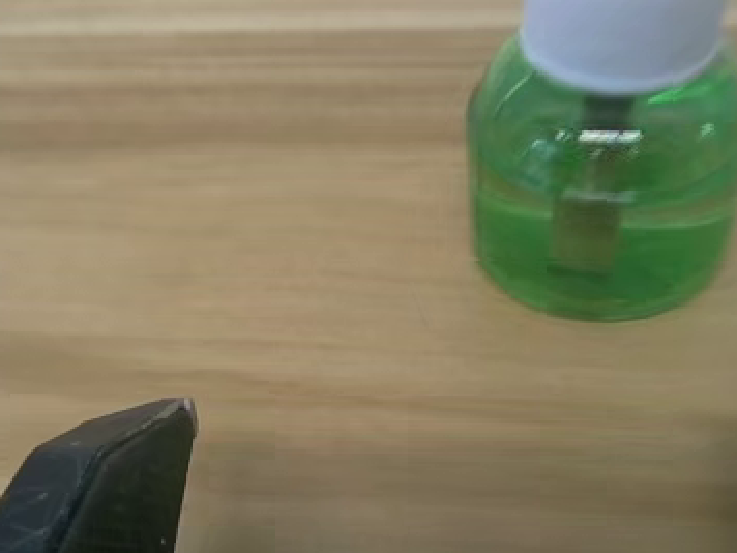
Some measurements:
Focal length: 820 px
farther from viewpoint pixel [547, 137] vs pixel [9, 398]: pixel [9, 398]
camera-nearest of pixel [330, 143] and pixel [222, 280]: pixel [222, 280]
pixel [261, 280] camera range: 15.1cm
pixel [495, 351] depth: 13.2cm
sensor-to-pixel [706, 251] distance: 12.8cm
